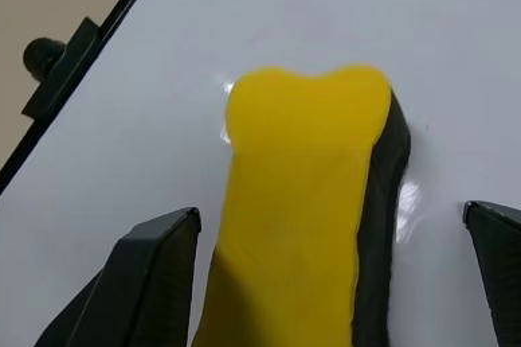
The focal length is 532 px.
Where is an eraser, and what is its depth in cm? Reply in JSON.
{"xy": [298, 301], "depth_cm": 9.6}
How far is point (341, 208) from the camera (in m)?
0.098
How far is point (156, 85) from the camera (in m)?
0.144
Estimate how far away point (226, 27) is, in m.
0.145
